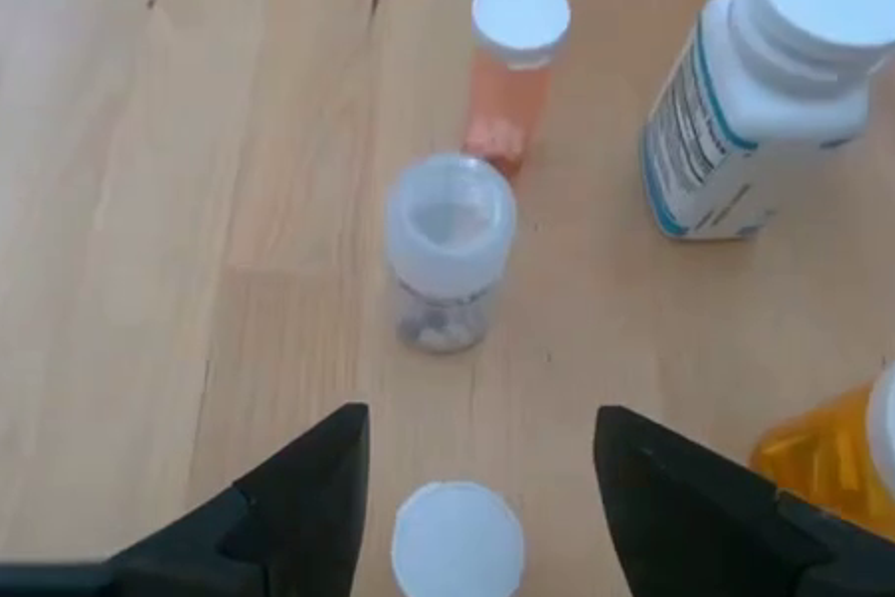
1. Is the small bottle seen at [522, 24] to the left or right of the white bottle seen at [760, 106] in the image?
left
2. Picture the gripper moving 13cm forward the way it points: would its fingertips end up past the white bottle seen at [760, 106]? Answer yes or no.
yes
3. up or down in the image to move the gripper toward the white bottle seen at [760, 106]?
up
